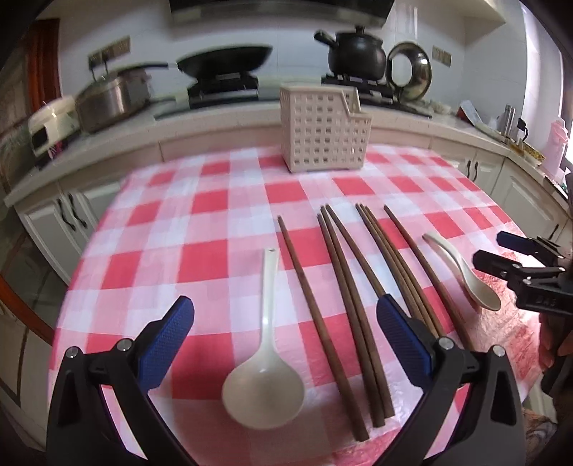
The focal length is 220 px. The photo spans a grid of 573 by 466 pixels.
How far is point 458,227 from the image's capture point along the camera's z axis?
0.270 metres

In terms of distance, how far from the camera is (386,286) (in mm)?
202

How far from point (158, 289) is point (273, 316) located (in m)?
0.122

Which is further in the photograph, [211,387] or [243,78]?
[243,78]

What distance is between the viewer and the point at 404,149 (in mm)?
501

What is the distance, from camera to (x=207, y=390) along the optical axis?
131 mm

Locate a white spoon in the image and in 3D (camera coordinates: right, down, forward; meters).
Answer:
[265,373], at (-0.015, 0.099, 0.138)

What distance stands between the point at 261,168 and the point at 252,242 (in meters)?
0.189

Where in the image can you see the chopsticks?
[353,297]

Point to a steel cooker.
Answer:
(110, 96)

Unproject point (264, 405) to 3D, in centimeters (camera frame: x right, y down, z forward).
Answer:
(-1.4, 10.9, 11.2)

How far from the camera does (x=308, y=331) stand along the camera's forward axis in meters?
0.172

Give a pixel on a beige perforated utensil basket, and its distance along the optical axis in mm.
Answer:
(324, 134), 326 mm

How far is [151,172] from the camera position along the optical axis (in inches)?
15.88

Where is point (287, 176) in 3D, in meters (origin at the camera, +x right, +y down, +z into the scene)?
(0.004, -0.099, 0.362)

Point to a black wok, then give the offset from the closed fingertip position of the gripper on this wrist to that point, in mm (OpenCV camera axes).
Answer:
(224, 64), offset (-170, -510, 330)

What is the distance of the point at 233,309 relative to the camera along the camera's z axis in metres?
0.187

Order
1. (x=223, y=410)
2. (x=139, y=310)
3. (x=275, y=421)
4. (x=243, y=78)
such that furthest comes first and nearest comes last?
(x=243, y=78), (x=139, y=310), (x=223, y=410), (x=275, y=421)

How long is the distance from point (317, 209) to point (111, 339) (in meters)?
0.293

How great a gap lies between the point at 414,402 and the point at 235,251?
0.231 m

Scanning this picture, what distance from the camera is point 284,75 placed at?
81.3cm

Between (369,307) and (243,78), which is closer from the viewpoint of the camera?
(369,307)
